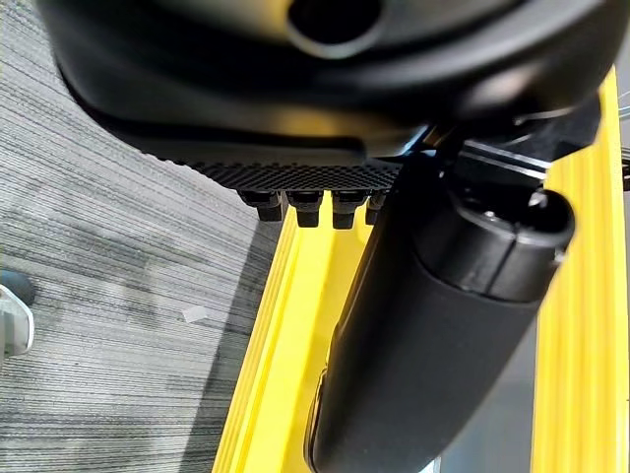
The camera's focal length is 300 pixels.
<question>Range to the surface at (x=142, y=217)? No need to be exact.</question>
<answer>Approx. 53 centimeters</answer>
<question>Can you tell how far the surface at (x=346, y=402) is from the camera? No need to be exact.</question>
<answer>Approx. 7 centimeters</answer>
<question>Estimate the camera's range to the surface at (x=99, y=249). No need to be exact.</question>
<answer>Approx. 49 centimeters</answer>
